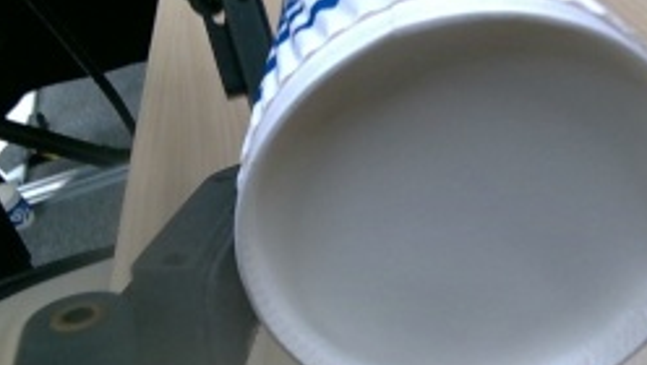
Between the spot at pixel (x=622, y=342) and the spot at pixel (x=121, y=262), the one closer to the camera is the spot at pixel (x=622, y=342).
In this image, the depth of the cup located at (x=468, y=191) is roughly 0.071m.
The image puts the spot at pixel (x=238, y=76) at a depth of 0.136m.
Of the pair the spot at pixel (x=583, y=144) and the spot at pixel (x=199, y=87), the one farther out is the spot at pixel (x=199, y=87).
